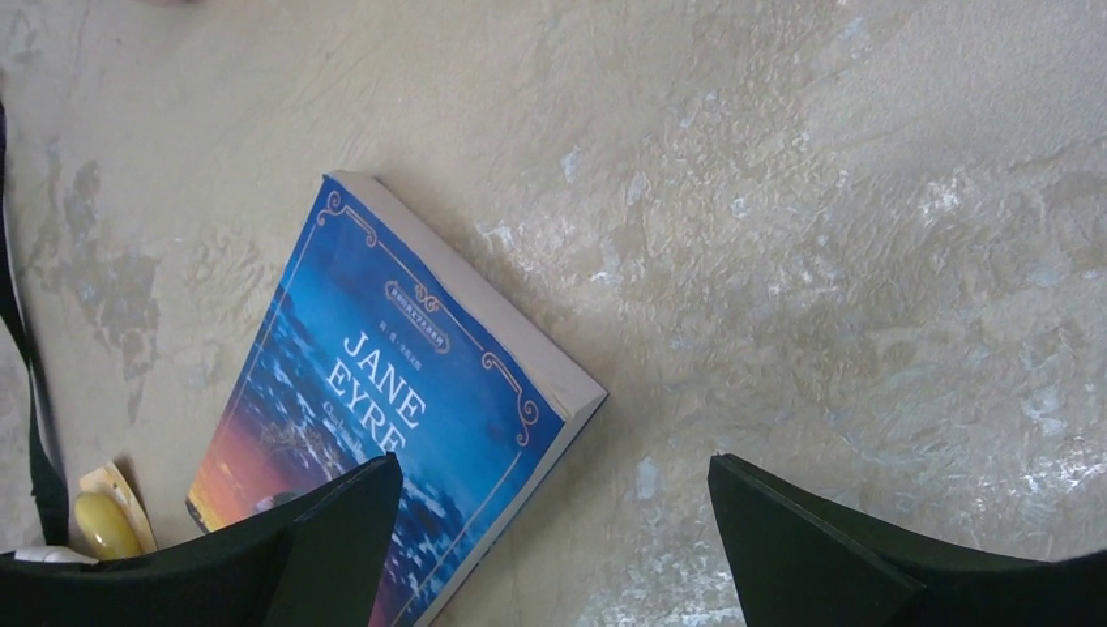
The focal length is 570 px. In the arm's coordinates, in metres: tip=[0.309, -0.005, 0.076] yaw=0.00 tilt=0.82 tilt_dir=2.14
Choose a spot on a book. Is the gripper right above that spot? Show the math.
Book: at (401, 366)
Spot straight below the gripper: (647, 409)
Error right in the picture ≈ -0.091 m
Error up in the picture ≈ 0.013 m
Picture right, in the arm's axes = (cos(yaw), sin(yaw)) = (cos(0.00), sin(0.00)) = (1.000, 0.000)
Picture up, in the arm's axes = (-sin(yaw), cos(yaw)) = (0.000, 1.000)
Move = error right · picture right + error up · picture up = -0.091 · (1.000, 0.000) + 0.013 · (0.000, 1.000) = (-0.091, 0.013) m
Goal = tip + move = (0.309, -0.005) + (-0.091, 0.013) = (0.218, 0.008) m
Length of the move = √((-0.091)² + 0.013²) = 0.092 m
Lined up (within 0.02 m)? 0.092 ≥ 0.02, so no
